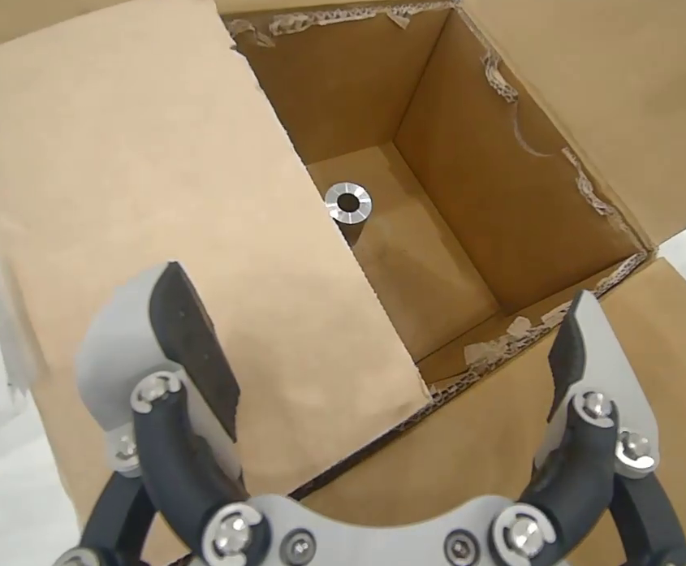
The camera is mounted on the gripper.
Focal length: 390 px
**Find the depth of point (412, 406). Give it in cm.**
roughly 14.2 centimeters

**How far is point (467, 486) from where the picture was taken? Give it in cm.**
roughly 14.1 centimeters

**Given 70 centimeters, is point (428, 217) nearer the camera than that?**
yes

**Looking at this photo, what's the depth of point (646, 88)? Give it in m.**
roughly 0.221 meters

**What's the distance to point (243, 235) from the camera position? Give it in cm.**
roughly 15.3 centimeters

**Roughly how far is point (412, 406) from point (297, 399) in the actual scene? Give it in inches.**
roughly 1.6 inches

